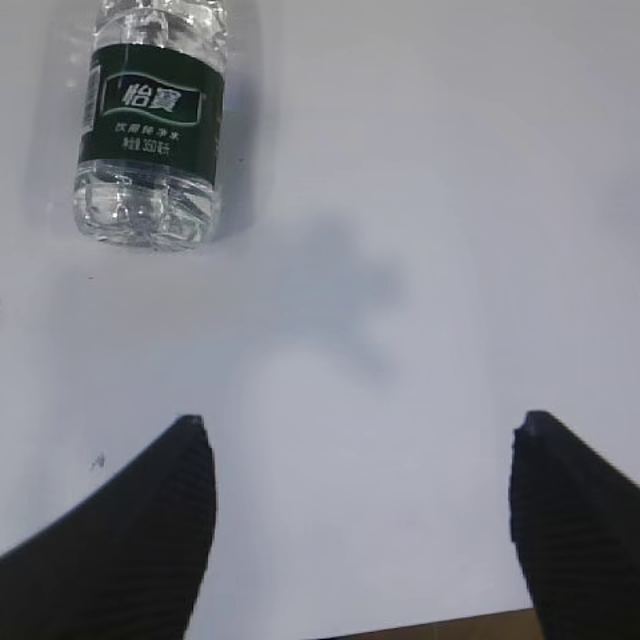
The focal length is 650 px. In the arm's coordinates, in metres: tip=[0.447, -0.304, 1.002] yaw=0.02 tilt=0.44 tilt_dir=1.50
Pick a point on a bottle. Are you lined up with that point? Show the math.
Bottle: pixel (151, 120)
Where the gripper would land: (336, 350)
Error right in the image ~ -0.081 m
Error up in the image ~ 0.106 m
Image right, in the arm's axes = (cos(yaw), sin(yaw)) = (cos(0.02), sin(0.02)) = (1.000, 0.020)
Image up, in the arm's axes = (-sin(yaw), cos(yaw)) = (-0.020, 1.000)
Move = error right * image right + error up * image up = -0.081 * (1.000, 0.020) + 0.106 * (-0.020, 1.000) = (-0.083, 0.104) m
New position = tip + move = (0.447, -0.304) + (-0.083, 0.104) = (0.364, -0.200) m
Distance to move = sqrt((-0.083)**2 + 0.104**2) = 0.133 m
Lined up (within 0.02 m)? 0.133 >= 0.02, so no
